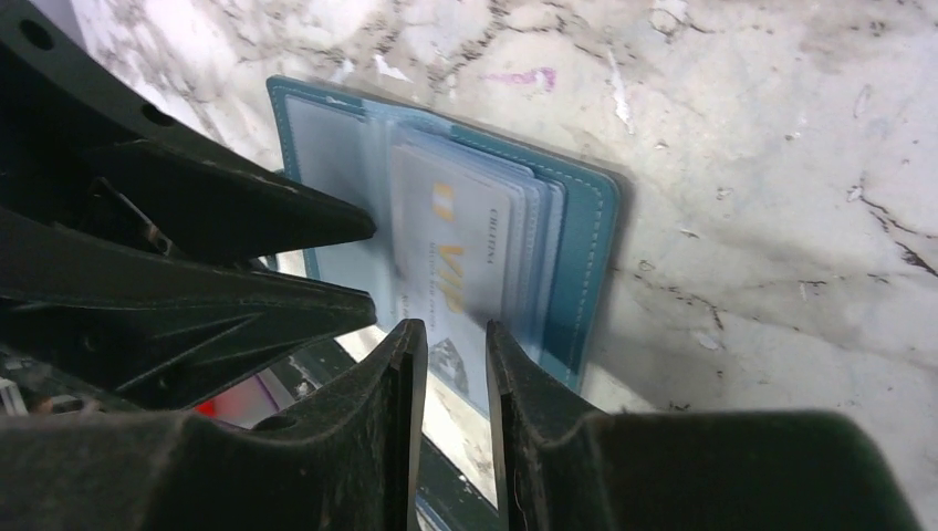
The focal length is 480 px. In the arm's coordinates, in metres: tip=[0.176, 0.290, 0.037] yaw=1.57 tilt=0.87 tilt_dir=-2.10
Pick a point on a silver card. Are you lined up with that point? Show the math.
Silver card: at (465, 267)
Where the gripper would land if it went straight down: (482, 313)
Error right in the image ≈ -0.007 m
Error up in the image ≈ 0.015 m
Image right, in the arm's axes = (cos(yaw), sin(yaw)) = (cos(1.57), sin(1.57)) = (0.001, 1.000)
Image up, in the arm's axes = (-sin(yaw), cos(yaw)) = (-1.000, 0.001)
Move = error right * image right + error up * image up = -0.007 * (0.001, 1.000) + 0.015 * (-1.000, 0.001) = (-0.015, -0.007) m
Target = tip + move = (0.176, 0.290) + (-0.015, -0.007) = (0.161, 0.283) m
Distance to move = sqrt((-0.015)^2 + (-0.007)^2) = 0.017 m
Lined up (within 0.02 m)? 0.017 < 0.02, so yes
